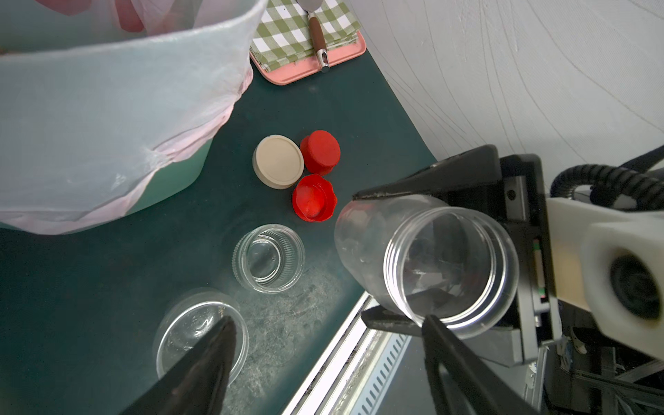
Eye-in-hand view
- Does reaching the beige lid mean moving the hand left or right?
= left
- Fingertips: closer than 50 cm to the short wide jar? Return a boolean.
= True
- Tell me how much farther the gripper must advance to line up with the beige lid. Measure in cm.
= 28.4
